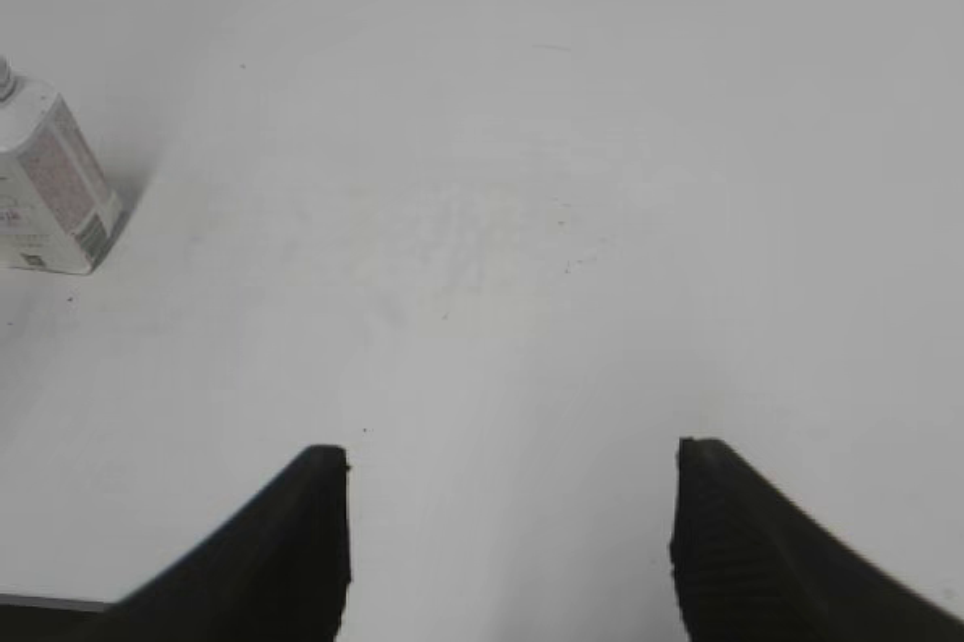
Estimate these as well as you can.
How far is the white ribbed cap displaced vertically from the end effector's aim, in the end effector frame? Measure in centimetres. Up by 2.7 cm
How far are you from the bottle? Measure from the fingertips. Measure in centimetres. Roughly 36.6 cm
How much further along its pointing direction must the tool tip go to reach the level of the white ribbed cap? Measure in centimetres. Roughly 28.9 cm
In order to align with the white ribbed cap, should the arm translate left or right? Left
